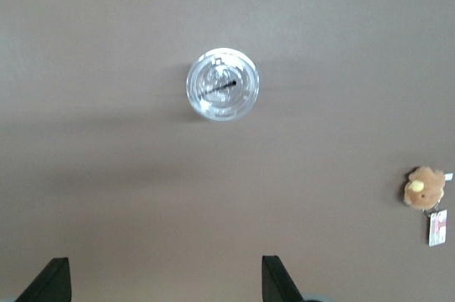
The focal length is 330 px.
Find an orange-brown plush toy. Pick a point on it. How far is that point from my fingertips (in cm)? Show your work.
Where the fingertips would meet: pixel (166, 262), depth ≈ 16.4 cm
Orange-brown plush toy: pixel (424, 189), depth ≈ 57.7 cm
Ahead = object depth - fingertip depth = 57.7 - 16.4 = 41.3 cm
Right of the fingertips ≈ 43.4 cm
Down from the fingertips ≈ 2.1 cm
Straight-line distance = √(ahead² + right² + down²) = √(41.3² + 43.4² + 2.1²) = 59.9 cm
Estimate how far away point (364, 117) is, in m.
0.580
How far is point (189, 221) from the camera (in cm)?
63.4
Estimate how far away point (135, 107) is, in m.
0.589
